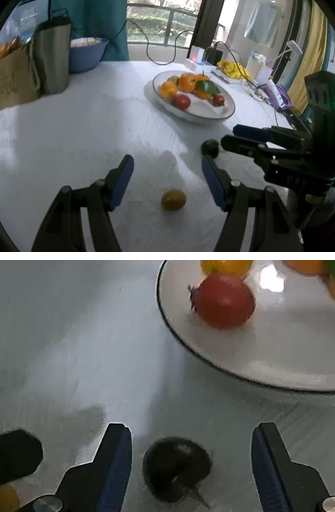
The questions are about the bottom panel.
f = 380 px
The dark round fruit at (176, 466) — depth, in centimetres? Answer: 14.1 centimetres
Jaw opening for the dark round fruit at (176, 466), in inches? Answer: 1.0 inches
